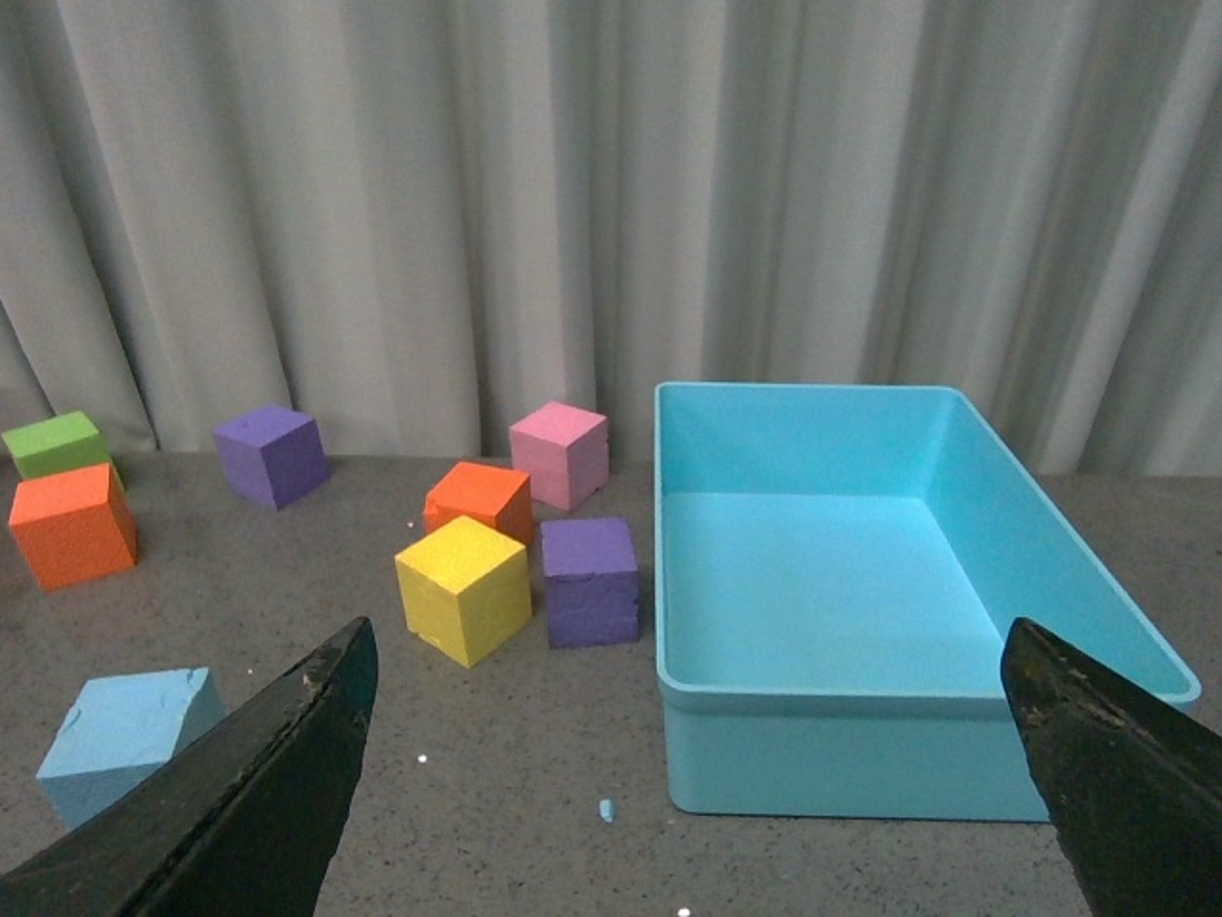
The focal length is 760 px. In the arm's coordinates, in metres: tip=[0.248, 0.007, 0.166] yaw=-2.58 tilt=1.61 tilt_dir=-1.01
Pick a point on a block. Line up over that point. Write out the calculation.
Block: pixel (464, 577)
Going straight down, the gripper lands: below the image
Gap right in the image ≈ -0.103 m
Gap up in the image ≈ 0.293 m
Image right, in the arm's axes = (cos(yaw), sin(yaw)) = (cos(-2.58), sin(-2.58)) = (-0.846, -0.533)
Image up, in the arm's axes = (-sin(yaw), cos(yaw)) = (0.533, -0.846)
Move = gap right · image right + gap up · image up = -0.103 · (-0.846, -0.533) + 0.293 · (0.533, -0.846) = (0.243, -0.193) m
Target = tip + move = (0.248, 0.007) + (0.243, -0.193) = (0.491, -0.186) m
Length of the move = √(0.243² + (-0.193)²) = 0.310 m
Lined up already (within 0.02 m)? 0.310 ≥ 0.02, so no
